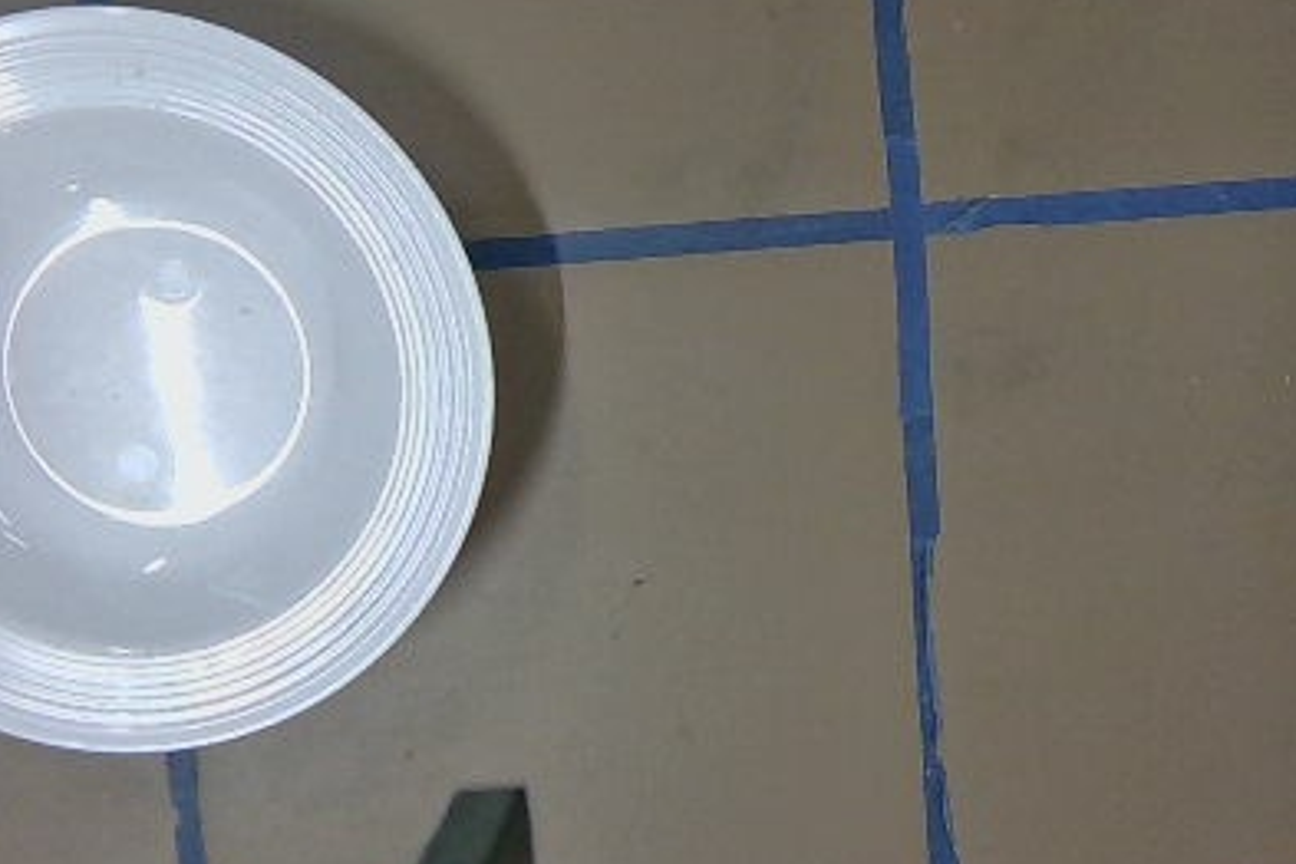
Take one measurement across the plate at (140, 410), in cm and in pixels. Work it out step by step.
True size ≈ 22.3 cm
Edges: (140, 11), (140, 746)
Size in the image = 746 − 11 = 735 px
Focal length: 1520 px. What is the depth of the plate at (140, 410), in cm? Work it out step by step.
Depth = focal length × true size / size in the image = 1520 × 22.3 / 735 = 46.1 cm
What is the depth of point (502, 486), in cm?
48.8
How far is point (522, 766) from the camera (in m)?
0.50
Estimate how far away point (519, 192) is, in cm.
47.8
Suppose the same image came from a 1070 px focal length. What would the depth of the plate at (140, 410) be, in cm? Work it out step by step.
Depth = focal length × true size / size in the image = 1070 × 22.3 / 735 = 32.5 cm
